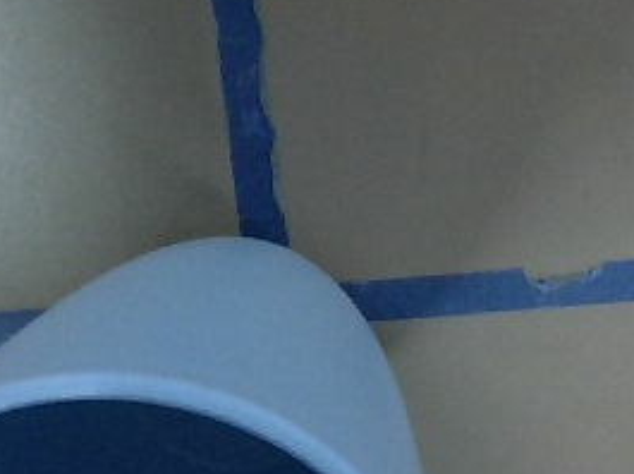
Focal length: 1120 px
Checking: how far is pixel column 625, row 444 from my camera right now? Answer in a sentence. That's 0.255 metres.
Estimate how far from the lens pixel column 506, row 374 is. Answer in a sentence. It's roughly 0.249 metres from the lens.
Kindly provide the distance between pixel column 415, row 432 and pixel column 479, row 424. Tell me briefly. ~0.015 metres
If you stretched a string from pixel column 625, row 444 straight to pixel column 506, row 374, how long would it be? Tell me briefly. Around 0.033 metres, point to point.
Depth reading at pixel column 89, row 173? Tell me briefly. 0.232 metres or so.
